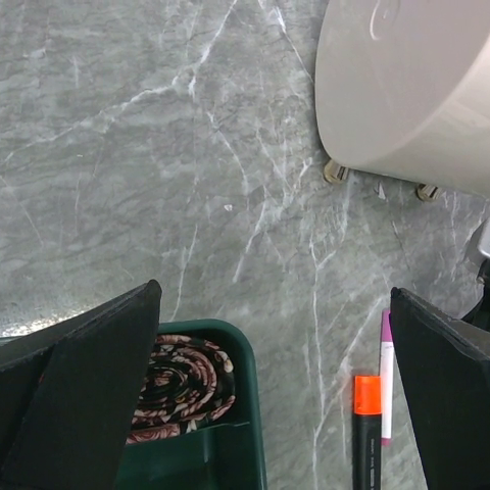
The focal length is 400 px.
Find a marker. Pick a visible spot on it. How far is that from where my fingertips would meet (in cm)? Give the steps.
Where the fingertips would meet: pixel (273, 295), depth ≈ 14.9 cm
Marker: pixel (366, 431), depth ≈ 34.7 cm
Ahead = object depth − fingertip depth = 34.7 − 14.9 = 19.8 cm
Right of the fingertips ≈ 7.3 cm
Down from the fingertips ≈ 14.3 cm
Straight-line distance = √(ahead² + right² + down²) = √(19.8² + 7.3² + 14.3²) = 25.5 cm
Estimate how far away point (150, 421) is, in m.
0.240
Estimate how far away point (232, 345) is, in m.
0.247
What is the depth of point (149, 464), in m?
0.280
